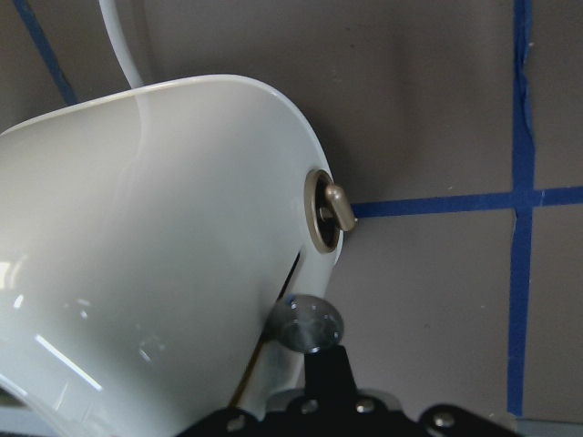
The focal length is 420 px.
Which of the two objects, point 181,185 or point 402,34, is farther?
point 402,34

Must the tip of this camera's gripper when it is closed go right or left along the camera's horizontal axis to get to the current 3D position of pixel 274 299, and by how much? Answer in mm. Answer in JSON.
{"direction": "left", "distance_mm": 19}

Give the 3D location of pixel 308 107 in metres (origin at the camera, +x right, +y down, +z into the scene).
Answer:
(0.006, -0.055, 0.216)

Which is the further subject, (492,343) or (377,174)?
(492,343)

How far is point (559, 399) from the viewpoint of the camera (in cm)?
28.3

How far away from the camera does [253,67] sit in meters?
0.21

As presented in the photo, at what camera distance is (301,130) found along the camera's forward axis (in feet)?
0.65

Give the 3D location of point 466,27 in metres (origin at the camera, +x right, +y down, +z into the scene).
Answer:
(0.072, -0.079, 0.177)

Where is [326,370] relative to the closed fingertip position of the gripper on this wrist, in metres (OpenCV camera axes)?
(-0.001, -0.010, -0.024)

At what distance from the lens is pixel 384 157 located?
0.22 m

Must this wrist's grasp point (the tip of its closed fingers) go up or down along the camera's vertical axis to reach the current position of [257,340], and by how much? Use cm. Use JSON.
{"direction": "up", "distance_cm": 1.8}

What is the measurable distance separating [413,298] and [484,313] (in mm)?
43

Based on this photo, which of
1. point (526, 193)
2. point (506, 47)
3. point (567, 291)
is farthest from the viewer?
point (567, 291)

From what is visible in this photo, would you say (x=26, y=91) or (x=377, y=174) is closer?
(x=377, y=174)

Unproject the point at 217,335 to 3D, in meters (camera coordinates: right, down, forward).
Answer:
(-0.024, 0.036, 0.127)

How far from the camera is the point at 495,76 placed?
18.4cm

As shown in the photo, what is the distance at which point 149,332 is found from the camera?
111 millimetres

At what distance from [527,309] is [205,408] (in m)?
0.21

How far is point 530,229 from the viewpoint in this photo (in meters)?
0.22

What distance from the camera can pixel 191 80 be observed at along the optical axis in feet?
0.67

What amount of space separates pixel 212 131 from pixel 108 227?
5.8 centimetres

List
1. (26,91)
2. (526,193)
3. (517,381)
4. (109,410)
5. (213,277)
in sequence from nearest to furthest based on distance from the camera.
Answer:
(109,410) → (213,277) → (526,193) → (26,91) → (517,381)

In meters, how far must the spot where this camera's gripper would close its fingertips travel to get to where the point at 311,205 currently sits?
0.07

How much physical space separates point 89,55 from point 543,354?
0.33 meters

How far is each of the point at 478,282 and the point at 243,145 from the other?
0.17 meters

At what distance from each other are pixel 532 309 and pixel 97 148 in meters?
0.25

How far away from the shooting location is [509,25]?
0.564ft
